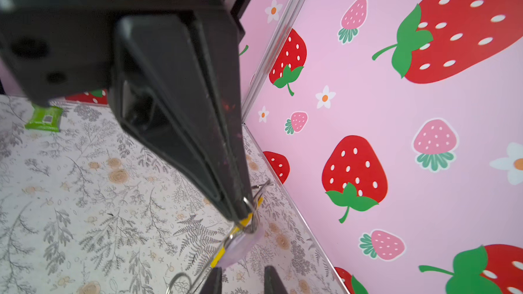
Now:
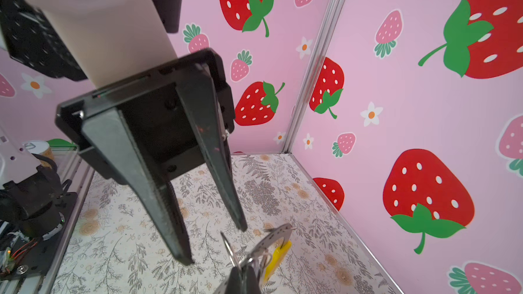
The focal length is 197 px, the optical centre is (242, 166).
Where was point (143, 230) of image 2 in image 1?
[66, 193]
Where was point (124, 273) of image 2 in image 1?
[37, 246]
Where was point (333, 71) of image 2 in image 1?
[297, 46]
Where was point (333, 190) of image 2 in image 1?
[280, 165]
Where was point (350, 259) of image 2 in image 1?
[289, 227]
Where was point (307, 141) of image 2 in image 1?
[262, 114]
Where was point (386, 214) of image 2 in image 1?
[322, 189]
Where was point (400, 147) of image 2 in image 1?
[344, 132]
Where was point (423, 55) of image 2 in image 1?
[377, 50]
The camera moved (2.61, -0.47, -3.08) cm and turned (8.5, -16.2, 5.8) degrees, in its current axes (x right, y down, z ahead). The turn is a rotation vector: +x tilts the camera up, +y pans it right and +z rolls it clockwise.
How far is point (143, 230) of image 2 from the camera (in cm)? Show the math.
In image 1: (66, 193)
Lens distortion: small
Corrected for the turn = (66, 193) rotated by (-8.5, 16.2, -5.8) degrees = (148, 229)
Disparity in x = 148 - 143 = 5 px, too small to triangulate
Estimated depth ~ 47.7 cm
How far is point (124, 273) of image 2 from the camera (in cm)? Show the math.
In image 1: (37, 246)
Lens distortion: small, but non-square pixels can throw off triangulation
Estimated depth ~ 39.8 cm
